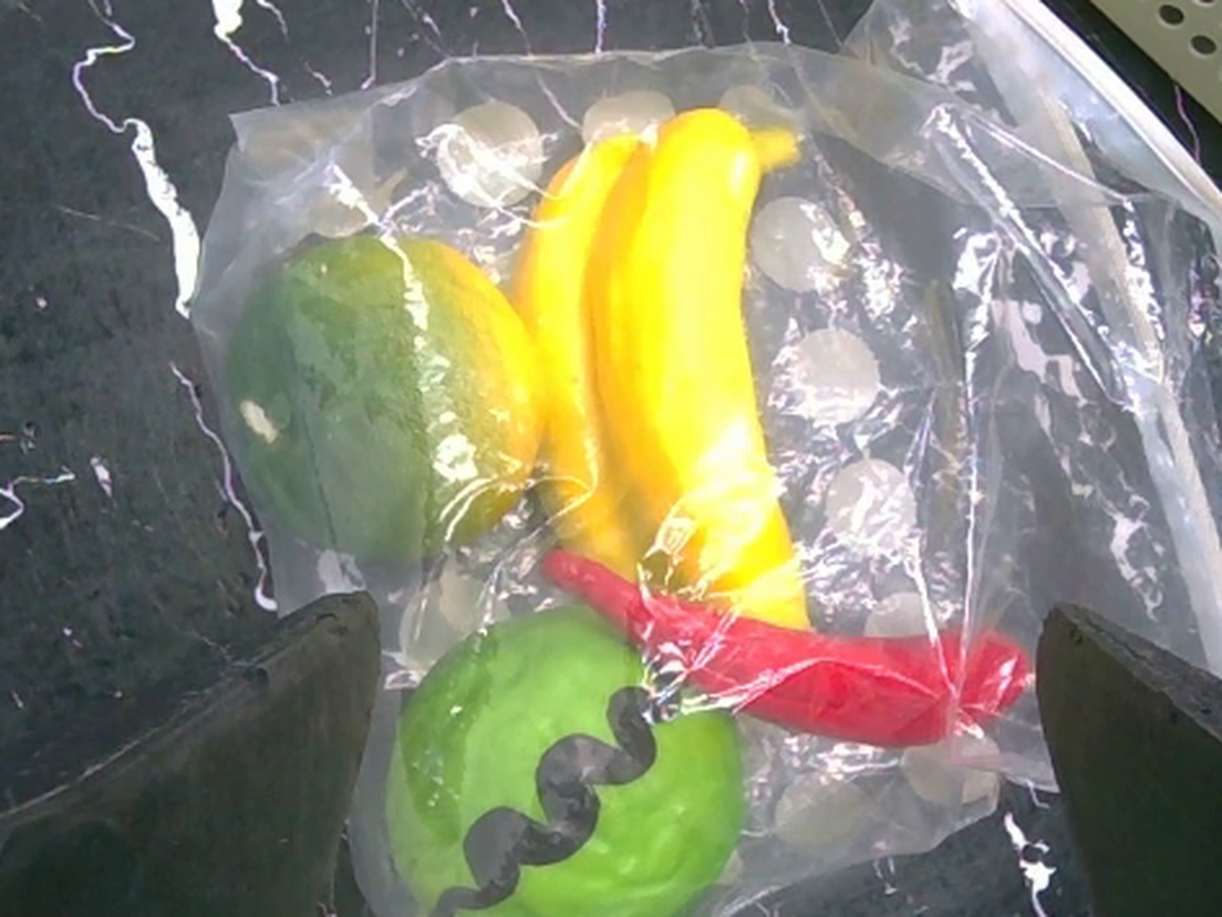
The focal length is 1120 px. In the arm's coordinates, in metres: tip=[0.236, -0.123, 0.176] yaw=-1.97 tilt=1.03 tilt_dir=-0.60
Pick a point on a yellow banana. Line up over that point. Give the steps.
Yellow banana: at (674, 379)
Going straight down, the gripper lands at: (561, 619)
Offset right in the picture ≈ 0.023 m
Offset up in the picture ≈ 0.053 m
Picture right, in the arm's axes = (cos(yaw), sin(yaw)) = (cos(-1.97), sin(-1.97)) = (-0.389, -0.921)
Picture up, in the arm's axes = (-sin(yaw), cos(yaw)) = (0.921, -0.389)
Move = offset right · picture right + offset up · picture up = 0.023 · (-0.389, -0.921) + 0.053 · (0.921, -0.389) = (0.040, -0.042) m
Goal = tip + move = (0.236, -0.123) + (0.040, -0.042) = (0.276, -0.165) m
Length of the move = √(0.040² + (-0.042)²) = 0.058 m
Lined up already (within 0.02 m)? 0.058 ≥ 0.02, so no
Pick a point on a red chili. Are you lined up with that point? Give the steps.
Red chili: at (873, 690)
Going straight down, the gripper lands at: (561, 619)
Offset right in the picture ≈ 0.074 m
Offset up in the picture ≈ -0.016 m
Picture right, in the arm's axes = (cos(yaw), sin(yaw)) = (cos(-1.97), sin(-1.97)) = (-0.389, -0.921)
Picture up, in the arm's axes = (-sin(yaw), cos(yaw)) = (0.921, -0.389)
Move = offset right · picture right + offset up · picture up = 0.074 · (-0.389, -0.921) + (-0.016) · (0.921, -0.389) = (-0.044, -0.062) m
Goal = tip + move = (0.236, -0.123) + (-0.044, -0.062) = (0.192, -0.185) m
Length of the move = √((-0.044)² + (-0.062)²) = 0.076 m
Lined up (within 0.02 m)? 0.076 ≥ 0.02, so no
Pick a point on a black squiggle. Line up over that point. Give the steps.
Black squiggle: at (516, 840)
Going straight down, the gripper lands at: (561, 619)
Offset right in the picture ≈ -0.010 m
Offset up in the picture ≈ -0.045 m
Picture right, in the arm's axes = (cos(yaw), sin(yaw)) = (cos(-1.97), sin(-1.97)) = (-0.389, -0.921)
Picture up, in the arm's axes = (-sin(yaw), cos(yaw)) = (0.921, -0.389)
Move = offset right · picture right + offset up · picture up = -0.010 · (-0.389, -0.921) + (-0.045) · (0.921, -0.389) = (-0.038, 0.027) m
Goal = tip + move = (0.236, -0.123) + (-0.038, 0.027) = (0.198, -0.096) m
Length of the move = √((-0.038)² + 0.027²) = 0.047 m
Lined up already (within 0.02 m)? 0.047 ≥ 0.02, so no
